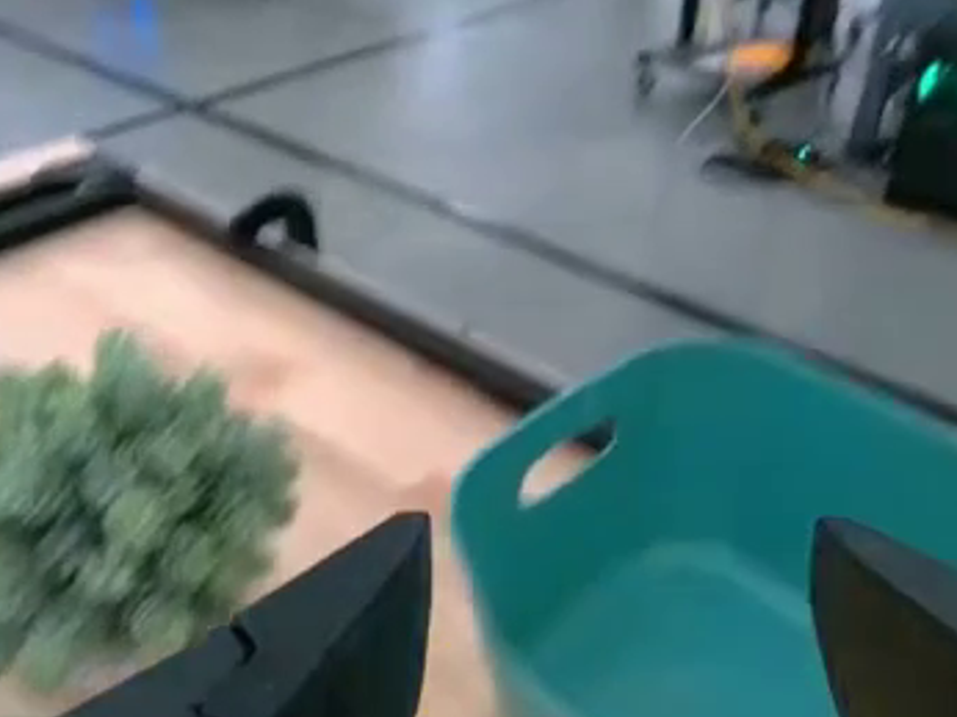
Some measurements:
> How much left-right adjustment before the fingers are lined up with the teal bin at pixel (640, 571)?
Should be 0.039 meters right.
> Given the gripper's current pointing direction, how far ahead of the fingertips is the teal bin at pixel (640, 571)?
I'd say 0.297 meters.
